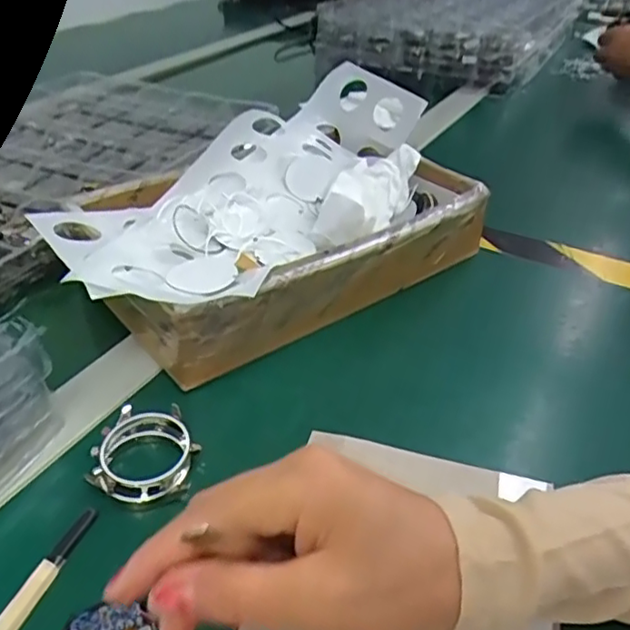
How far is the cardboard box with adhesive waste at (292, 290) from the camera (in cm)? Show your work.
Edge pixels: (63, 279), (426, 102)
Real size ≈ 29.9 cm
Size in pixels = √((426 - 63)² + (279 - 102)²) = 404 px
Focal length ≈ 610 px
Distance = focal length × real size / size in pixels = 610 × 29.9 / 404 = 45.1 cm
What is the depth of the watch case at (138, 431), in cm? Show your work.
Edge pixels: (89, 451), (200, 451)
Real size ≈ 5.7 cm
Size in pixels = 200 - 89 = 111 px
Distance = focal length × real size / size in pixels = 610 × 5.7 / 111 = 31.3 cm
